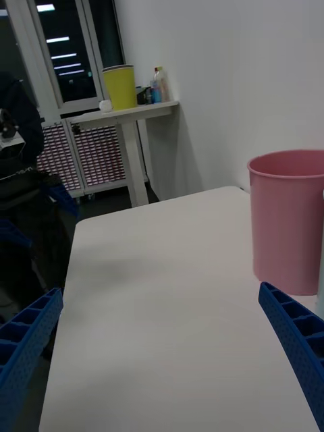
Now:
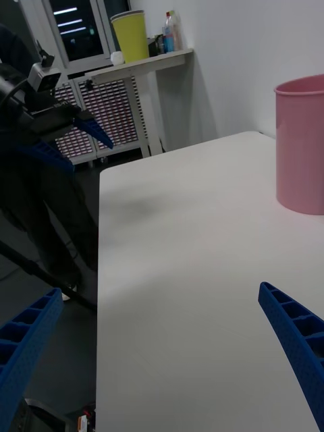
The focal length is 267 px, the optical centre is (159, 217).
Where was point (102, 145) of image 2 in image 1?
[90, 182]
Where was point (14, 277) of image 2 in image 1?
out of view
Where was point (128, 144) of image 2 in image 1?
[117, 181]
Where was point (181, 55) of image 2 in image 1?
[167, 107]
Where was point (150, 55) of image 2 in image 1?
[138, 103]
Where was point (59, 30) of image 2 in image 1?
[56, 72]
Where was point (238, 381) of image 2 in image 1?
out of view
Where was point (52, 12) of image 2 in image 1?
[50, 56]
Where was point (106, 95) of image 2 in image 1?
[97, 135]
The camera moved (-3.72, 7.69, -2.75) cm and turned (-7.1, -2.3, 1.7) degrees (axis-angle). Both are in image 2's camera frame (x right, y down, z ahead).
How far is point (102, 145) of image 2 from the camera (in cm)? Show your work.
Same point in image 1: (90, 182)
Lens distortion: small
Corrected for the turn = (90, 182) rotated by (7.1, 2.3, -1.7) degrees = (98, 150)
Parallax in y = 150 - 145 = 5 px, too small to triangulate
Depth by eye ≈ 352.7 cm
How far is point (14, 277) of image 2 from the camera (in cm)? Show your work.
Same point in image 1: out of view, so can't triangulate
Depth by eye ≈ 181.6 cm
